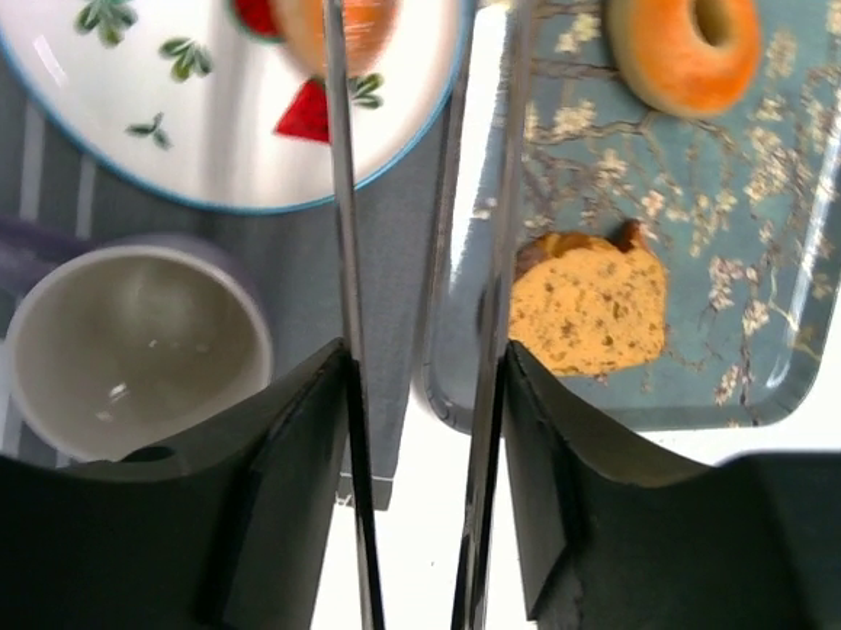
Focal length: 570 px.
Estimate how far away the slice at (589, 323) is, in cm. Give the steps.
Actual size ≈ 8.7 cm
Edge pixels: (577, 234), (597, 375)
Size in the image = sqrt((597 - 577)^2 + (375 - 234)^2) = 142 px
Distance from the camera = focal length * actual size / size in the image = 570 * 8.7 / 142 = 34.9 cm
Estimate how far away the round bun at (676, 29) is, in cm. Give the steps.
Actual size ≈ 8.2 cm
Edge pixels: (612, 46), (756, 10)
Size in the image = sqrt((756 - 612)^2 + (46 - 10)^2) = 148 px
Distance from the camera = focal length * actual size / size in the image = 570 * 8.2 / 148 = 31.6 cm
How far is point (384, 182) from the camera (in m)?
0.301
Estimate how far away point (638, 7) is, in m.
0.296
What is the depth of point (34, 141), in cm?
25.2
